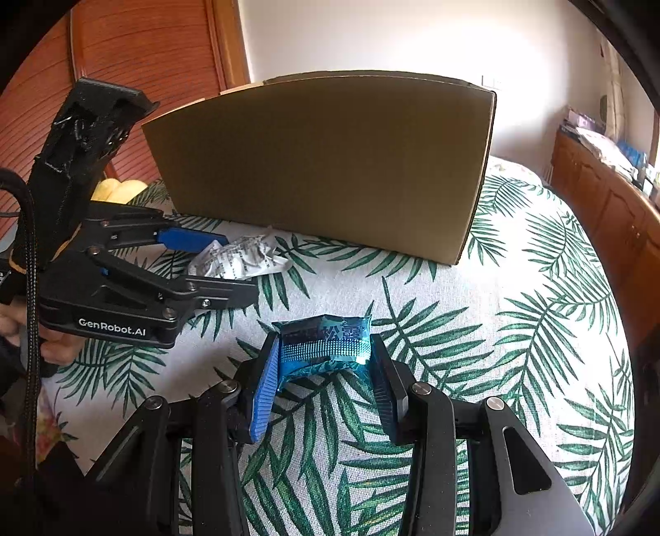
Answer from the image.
How far off is pixel <159, 114> from whoever took this picture? Answer in a sentence. -> Pixel <159, 114> has a depth from the camera of 69.0 cm.
From the camera's point of view, which is nearer: pixel <356, 266> or pixel <321, 165>? Answer in a sentence. -> Comparing pixel <356, 266> and pixel <321, 165>, the smaller distance from the camera belongs to pixel <321, 165>.
what's the real distance pixel <179, 122> to pixel <321, 165>
Answer in a sentence. -> The estimated distance from pixel <321, 165> to pixel <179, 122> is 13.4 cm.
Camera-to-pixel <111, 217> range? Answer in a sentence. -> The z-distance from the camera to pixel <111, 217> is 13.3 cm.
